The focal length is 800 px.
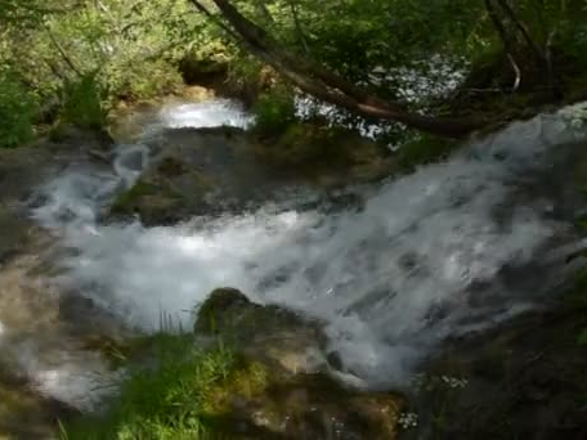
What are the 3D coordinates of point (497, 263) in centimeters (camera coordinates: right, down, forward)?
(109, 23, 430)

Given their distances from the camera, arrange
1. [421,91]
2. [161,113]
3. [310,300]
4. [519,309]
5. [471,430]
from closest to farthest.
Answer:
[471,430], [519,309], [310,300], [421,91], [161,113]

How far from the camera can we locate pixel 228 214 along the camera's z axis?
6.71 m

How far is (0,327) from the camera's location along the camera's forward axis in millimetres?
4714

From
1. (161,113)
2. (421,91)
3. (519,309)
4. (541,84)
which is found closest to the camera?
(519,309)

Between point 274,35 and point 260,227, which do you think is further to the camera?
point 274,35

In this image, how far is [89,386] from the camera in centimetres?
413

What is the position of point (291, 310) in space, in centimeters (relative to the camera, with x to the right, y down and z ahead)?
(-1, 54, 481)

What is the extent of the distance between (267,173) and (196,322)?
10.3ft

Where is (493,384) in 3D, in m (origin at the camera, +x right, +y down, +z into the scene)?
(0.84, 0.69, 3.39)

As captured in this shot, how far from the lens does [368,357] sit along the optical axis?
164 inches

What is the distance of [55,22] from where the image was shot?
43.6ft

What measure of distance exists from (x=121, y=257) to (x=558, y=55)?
376 cm

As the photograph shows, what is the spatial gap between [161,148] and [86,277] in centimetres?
298

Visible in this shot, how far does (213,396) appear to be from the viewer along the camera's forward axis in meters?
3.59

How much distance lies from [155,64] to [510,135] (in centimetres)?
857

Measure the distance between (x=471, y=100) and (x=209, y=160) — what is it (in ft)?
8.44

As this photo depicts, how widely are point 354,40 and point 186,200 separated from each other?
2330 mm

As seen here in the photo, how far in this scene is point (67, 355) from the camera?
4461 millimetres

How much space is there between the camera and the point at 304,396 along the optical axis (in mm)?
3702

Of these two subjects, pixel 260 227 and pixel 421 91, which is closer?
pixel 260 227

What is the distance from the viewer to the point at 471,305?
414cm

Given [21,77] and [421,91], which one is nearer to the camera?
[421,91]
